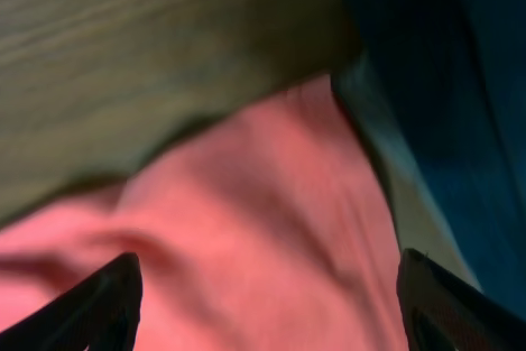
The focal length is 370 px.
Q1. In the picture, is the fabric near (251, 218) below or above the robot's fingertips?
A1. Above

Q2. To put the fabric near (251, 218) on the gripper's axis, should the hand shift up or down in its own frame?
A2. Down

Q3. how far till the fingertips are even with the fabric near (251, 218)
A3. 63 mm

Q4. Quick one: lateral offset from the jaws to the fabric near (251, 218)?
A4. Left 7 mm

